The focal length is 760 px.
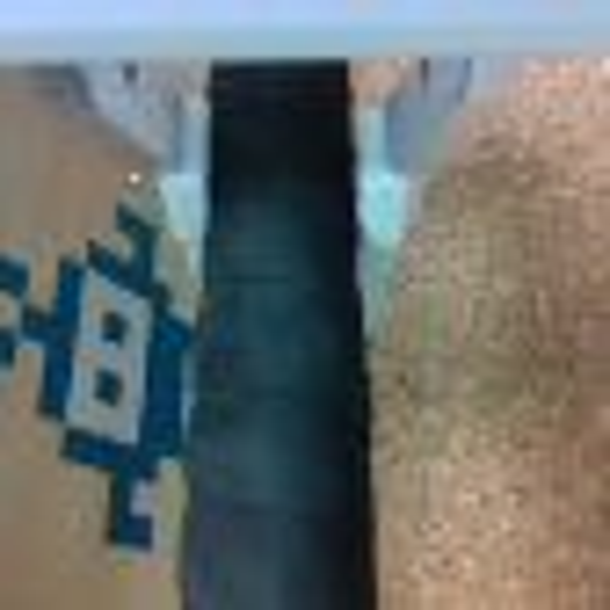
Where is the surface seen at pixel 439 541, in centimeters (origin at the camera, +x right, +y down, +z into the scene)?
(4.2, 7.9, 25.7)

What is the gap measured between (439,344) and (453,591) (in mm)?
85

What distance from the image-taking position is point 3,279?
171 mm

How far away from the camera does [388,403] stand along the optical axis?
0.282 m

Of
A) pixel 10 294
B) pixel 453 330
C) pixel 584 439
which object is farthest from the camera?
pixel 453 330

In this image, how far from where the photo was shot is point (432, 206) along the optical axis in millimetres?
303

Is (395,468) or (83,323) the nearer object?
(83,323)

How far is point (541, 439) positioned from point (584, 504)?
0.024 metres

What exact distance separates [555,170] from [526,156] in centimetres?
1.3

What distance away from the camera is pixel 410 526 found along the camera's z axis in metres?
0.263

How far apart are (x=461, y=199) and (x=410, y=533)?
12.8 centimetres

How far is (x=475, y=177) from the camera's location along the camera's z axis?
11.82 inches

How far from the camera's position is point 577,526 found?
24.0cm

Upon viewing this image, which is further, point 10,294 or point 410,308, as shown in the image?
point 410,308

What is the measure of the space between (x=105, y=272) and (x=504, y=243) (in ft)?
0.512

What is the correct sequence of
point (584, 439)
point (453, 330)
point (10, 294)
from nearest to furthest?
point (10, 294)
point (584, 439)
point (453, 330)

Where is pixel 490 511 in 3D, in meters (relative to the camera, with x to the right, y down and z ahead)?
(0.059, 0.068, 0.253)

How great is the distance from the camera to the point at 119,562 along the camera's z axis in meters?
0.180

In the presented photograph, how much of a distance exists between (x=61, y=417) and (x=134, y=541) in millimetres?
35

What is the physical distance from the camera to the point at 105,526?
18.1cm

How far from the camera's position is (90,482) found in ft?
0.590

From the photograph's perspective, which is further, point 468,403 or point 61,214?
point 468,403

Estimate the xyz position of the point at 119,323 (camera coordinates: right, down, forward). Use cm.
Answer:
(-4.8, 0.4, 19.2)
